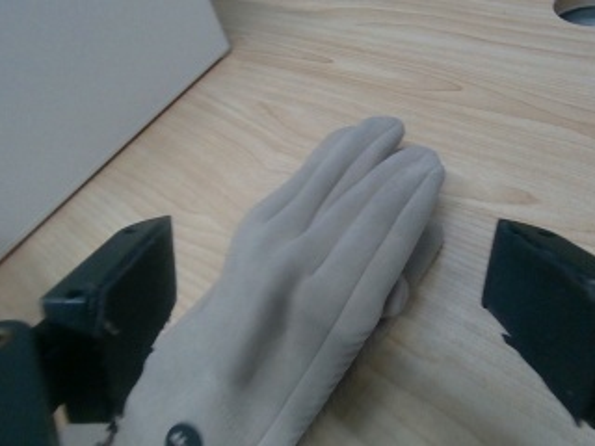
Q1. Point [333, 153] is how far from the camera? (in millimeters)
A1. ~200 mm

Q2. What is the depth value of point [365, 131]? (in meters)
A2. ~0.206 m

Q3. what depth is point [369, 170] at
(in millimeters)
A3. ~197 mm

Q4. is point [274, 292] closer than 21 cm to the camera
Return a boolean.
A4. True

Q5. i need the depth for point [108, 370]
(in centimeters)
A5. ~6.8 cm

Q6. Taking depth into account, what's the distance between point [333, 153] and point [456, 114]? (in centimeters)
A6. ~9.2 cm

